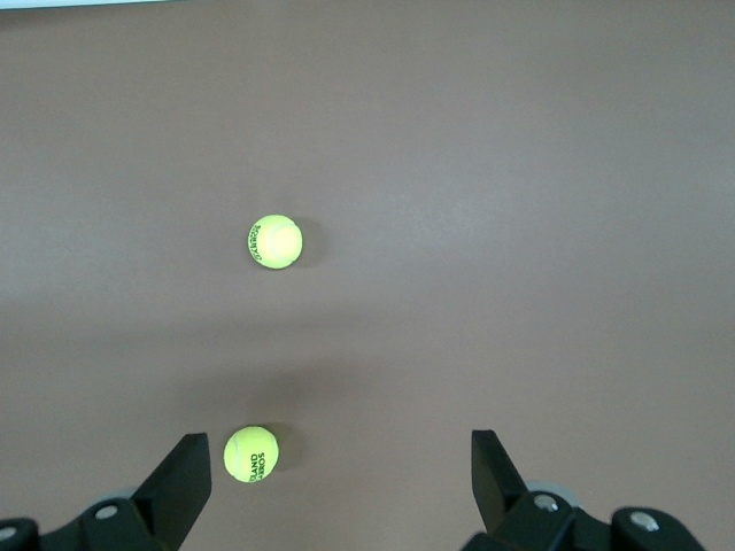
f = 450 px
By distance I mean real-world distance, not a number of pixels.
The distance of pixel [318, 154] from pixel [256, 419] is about 14.5 inches.
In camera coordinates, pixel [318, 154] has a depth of 23.2 inches.
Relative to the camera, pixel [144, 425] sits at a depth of 23.7 inches.
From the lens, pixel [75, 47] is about 22.9 inches away.
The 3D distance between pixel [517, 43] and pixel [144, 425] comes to 28.3 inches.
